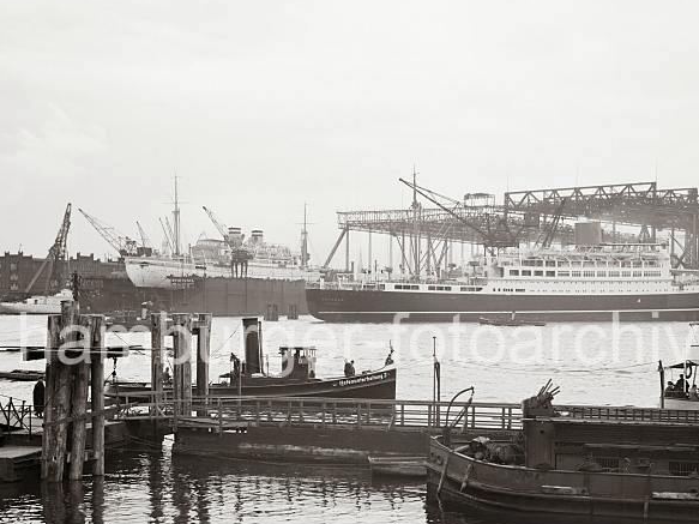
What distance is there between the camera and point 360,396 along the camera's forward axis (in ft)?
115

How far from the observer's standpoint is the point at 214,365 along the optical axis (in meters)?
71.2

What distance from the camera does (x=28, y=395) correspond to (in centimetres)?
5276

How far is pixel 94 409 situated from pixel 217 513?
5.78 metres

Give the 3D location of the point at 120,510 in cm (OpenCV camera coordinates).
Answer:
(-583, 634, 2321)

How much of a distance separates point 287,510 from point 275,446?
6.27 m

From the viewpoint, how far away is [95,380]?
26734mm

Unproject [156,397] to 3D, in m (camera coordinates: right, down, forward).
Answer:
(-6.66, 4.69, 31.39)

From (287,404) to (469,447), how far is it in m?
9.13

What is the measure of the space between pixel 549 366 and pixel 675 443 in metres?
46.6

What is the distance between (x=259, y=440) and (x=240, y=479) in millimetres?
2543

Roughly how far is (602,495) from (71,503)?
1361 cm

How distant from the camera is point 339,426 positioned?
1115 inches

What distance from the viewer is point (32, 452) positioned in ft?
86.2

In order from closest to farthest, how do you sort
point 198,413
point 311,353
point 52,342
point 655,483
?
point 655,483 → point 52,342 → point 198,413 → point 311,353

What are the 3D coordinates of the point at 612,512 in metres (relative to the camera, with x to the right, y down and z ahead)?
(6.30, 6.02, 21.15)

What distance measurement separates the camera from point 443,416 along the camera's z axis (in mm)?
37406

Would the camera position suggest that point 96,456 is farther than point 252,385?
No

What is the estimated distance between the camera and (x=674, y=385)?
106 feet

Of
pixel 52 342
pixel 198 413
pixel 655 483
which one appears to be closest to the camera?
pixel 655 483

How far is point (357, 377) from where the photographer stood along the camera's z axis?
34.5 metres

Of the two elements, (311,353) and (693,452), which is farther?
(311,353)

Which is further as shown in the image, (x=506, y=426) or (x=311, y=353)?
(x=311, y=353)
